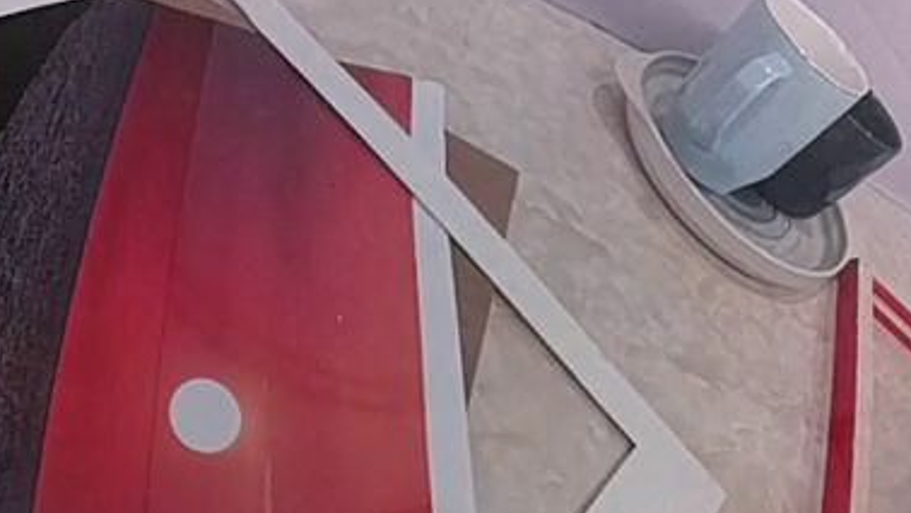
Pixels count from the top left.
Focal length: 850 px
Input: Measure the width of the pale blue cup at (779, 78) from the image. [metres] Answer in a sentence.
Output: To fit around the pale blue cup at (779, 78), the fingers should spread 0.076 metres.
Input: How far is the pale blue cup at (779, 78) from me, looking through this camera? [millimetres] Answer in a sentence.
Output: Looking through the camera, the pale blue cup at (779, 78) is about 425 millimetres away.
